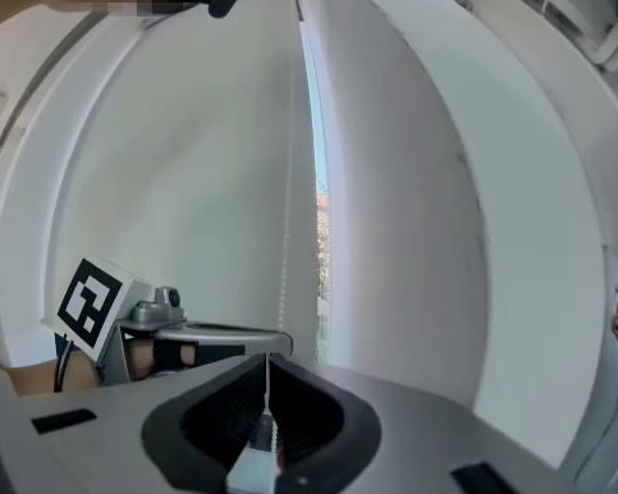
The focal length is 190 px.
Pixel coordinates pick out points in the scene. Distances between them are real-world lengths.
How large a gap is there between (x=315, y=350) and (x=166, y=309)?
178 millimetres

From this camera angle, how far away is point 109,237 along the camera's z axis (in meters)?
0.245

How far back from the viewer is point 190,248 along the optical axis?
246 mm

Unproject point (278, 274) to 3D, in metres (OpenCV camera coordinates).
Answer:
(-0.039, 0.035, 0.242)

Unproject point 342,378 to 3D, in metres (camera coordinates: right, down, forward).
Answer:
(0.016, 0.055, 0.073)

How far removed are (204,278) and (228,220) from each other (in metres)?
0.089

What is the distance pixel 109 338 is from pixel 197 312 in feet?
0.545

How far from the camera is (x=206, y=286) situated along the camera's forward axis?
238 mm

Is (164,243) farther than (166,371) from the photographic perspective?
Yes

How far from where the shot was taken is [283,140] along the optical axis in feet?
0.884

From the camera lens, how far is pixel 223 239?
0.249 m

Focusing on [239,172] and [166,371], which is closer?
[166,371]

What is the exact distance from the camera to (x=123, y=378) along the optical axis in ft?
0.226

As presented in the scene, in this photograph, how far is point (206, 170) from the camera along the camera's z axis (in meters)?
0.265

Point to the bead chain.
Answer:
[287, 223]

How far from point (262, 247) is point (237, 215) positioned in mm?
60

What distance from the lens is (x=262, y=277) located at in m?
0.242
